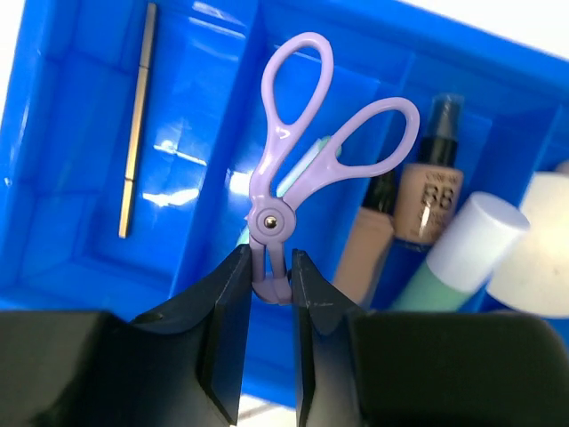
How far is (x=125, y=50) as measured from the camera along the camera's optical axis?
0.215 m

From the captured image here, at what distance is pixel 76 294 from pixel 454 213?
237 mm

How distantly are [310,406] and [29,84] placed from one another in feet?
0.584

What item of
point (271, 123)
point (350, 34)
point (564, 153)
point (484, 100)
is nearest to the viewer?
point (271, 123)

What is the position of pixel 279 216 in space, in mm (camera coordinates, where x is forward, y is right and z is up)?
(135, -2, 0)

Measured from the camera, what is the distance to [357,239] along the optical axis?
0.212 m

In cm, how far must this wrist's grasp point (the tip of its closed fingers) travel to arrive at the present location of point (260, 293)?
1.8

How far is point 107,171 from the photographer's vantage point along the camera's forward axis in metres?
0.238

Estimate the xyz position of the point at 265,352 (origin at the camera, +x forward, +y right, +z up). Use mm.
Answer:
(201, -11, -78)

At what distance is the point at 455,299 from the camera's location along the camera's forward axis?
19.2 centimetres

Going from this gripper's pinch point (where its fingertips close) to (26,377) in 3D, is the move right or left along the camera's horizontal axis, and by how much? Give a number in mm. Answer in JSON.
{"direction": "left", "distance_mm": 16}

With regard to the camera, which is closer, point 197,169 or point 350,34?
point 350,34

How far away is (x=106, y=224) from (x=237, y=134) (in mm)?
113

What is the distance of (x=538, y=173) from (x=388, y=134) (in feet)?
0.302

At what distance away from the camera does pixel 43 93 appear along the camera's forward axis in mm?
163

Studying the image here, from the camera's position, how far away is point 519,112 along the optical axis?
0.652ft

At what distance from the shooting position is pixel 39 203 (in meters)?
0.184

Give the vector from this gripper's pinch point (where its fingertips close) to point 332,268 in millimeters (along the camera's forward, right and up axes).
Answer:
(44, 33, -12)

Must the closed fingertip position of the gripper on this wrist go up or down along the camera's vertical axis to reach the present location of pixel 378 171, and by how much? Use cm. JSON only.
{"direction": "up", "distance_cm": 3.5}

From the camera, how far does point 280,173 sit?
0.239 metres

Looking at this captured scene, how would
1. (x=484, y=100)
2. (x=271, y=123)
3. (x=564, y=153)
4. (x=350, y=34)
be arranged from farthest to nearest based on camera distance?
(x=564, y=153) > (x=484, y=100) > (x=350, y=34) > (x=271, y=123)

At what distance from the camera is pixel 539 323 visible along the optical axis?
1.32 inches

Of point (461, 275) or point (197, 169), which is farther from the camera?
point (197, 169)

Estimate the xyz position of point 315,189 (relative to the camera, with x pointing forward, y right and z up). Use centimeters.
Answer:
(13.8, 1.2, 1.1)

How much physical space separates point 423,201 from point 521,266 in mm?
78

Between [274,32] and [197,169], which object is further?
[197,169]

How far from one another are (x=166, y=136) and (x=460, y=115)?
189 millimetres
